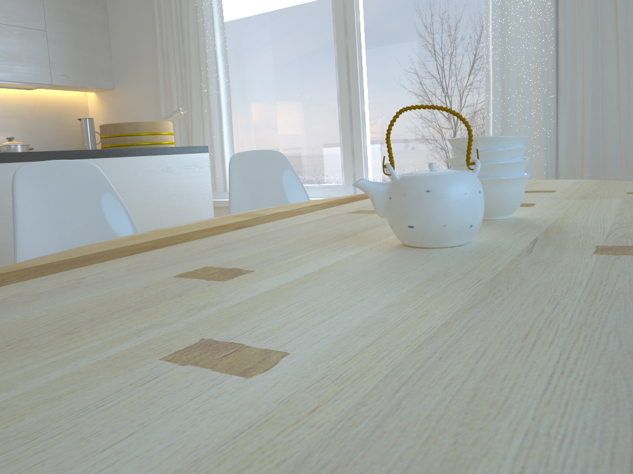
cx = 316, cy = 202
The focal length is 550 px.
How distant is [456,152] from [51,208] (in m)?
1.07

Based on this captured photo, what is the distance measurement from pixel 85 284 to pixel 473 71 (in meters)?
3.04

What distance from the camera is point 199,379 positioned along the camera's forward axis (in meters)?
0.38

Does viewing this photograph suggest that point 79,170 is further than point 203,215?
No

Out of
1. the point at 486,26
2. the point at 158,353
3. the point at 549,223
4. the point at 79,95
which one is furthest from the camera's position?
the point at 79,95

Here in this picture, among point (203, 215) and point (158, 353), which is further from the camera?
point (203, 215)

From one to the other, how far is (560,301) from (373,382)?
24 centimetres

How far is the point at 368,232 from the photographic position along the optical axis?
3.24 feet

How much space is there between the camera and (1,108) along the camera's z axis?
4419 millimetres

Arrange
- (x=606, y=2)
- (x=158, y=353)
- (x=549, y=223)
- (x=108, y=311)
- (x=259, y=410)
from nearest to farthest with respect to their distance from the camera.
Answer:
1. (x=259, y=410)
2. (x=158, y=353)
3. (x=108, y=311)
4. (x=549, y=223)
5. (x=606, y=2)

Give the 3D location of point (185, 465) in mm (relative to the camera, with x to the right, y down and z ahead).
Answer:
(-65, 131, 271)

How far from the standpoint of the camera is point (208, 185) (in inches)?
119

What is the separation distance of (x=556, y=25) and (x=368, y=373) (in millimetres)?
3061

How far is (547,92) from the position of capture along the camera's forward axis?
9.62 ft

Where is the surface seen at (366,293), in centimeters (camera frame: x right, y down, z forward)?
(5, 10, 57)

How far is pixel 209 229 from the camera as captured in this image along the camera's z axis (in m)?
1.17

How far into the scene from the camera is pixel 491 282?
584 millimetres

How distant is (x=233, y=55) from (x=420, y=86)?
1570 millimetres

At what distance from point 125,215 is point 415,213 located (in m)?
1.11

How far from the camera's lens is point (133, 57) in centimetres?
471

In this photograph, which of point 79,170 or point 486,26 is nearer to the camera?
point 79,170

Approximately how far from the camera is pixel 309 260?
76 cm

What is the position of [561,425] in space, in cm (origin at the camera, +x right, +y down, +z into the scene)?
(13, 12, 29)
